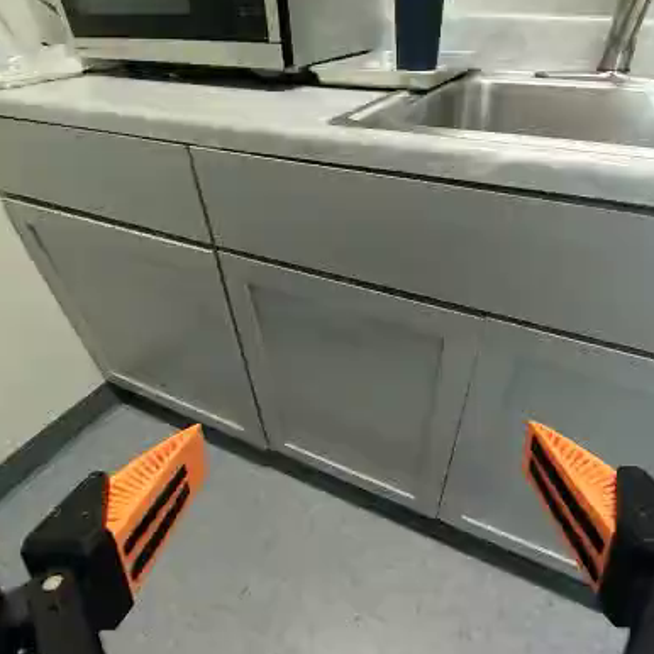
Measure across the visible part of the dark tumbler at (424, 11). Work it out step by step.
Physical size ≈ 7.7 cm
Edge pixels: (395, 11), (443, 11)
Apparent size = 443 − 395 = 48 px
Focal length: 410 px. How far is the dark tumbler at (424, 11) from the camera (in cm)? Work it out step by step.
Distance = focal length × physical size ÷ apparent size = 410 × 7.7 ÷ 48 = 65.8 cm
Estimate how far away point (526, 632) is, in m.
0.815
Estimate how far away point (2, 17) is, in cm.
79.4
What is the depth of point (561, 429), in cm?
60.8
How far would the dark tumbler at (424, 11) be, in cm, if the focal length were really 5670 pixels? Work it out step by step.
Distance = focal length × physical size ÷ apparent size = 5670 × 7.7 ÷ 48 = 909.6 cm
